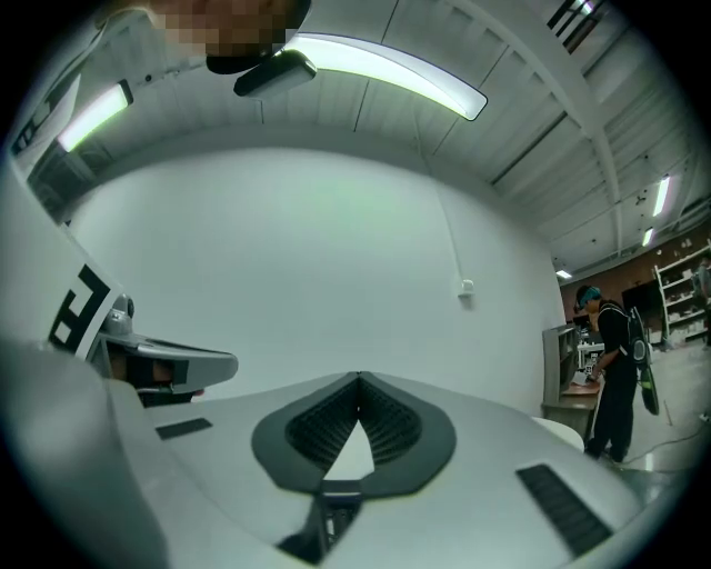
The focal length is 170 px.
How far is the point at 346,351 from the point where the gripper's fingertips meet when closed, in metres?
0.52

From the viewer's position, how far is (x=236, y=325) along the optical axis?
51.8 centimetres

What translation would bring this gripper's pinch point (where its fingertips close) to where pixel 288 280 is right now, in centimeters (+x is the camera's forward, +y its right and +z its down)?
(50.5, -25.6, -7.1)

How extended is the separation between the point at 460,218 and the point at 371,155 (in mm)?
737

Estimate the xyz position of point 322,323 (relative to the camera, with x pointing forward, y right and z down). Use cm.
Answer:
(59.7, -12.7, 14.1)

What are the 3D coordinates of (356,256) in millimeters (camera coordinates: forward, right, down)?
(711, -7, -125)

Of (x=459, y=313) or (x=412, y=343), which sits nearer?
(x=412, y=343)

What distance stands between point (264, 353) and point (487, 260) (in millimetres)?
1308

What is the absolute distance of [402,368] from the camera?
0.62 metres

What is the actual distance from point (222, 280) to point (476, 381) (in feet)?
4.05

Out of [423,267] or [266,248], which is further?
[423,267]

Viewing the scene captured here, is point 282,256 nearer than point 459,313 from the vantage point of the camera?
Yes

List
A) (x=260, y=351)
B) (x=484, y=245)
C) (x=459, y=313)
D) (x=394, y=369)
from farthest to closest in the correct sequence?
(x=484, y=245) > (x=459, y=313) > (x=394, y=369) > (x=260, y=351)

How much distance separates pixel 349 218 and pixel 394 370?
69.3 cm

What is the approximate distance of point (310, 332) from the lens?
1.896 feet

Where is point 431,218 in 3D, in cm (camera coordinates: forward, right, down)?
(90.5, 43.5, -39.5)

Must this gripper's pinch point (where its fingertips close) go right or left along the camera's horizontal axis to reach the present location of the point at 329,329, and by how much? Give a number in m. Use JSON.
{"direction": "left", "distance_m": 0.096}

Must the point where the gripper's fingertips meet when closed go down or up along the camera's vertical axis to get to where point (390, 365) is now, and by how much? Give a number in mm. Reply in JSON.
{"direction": "down", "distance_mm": 256}

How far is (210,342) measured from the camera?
1.554 feet

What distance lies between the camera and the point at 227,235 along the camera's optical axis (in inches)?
23.52

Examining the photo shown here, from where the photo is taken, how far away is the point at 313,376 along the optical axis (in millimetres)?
536

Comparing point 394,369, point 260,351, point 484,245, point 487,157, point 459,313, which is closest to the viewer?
point 260,351

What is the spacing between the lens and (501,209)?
1255 mm

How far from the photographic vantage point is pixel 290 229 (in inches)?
26.51

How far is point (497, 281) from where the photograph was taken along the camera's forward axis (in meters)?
0.91

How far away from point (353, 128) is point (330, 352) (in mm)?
1533

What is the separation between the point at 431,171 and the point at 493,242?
71.1 centimetres
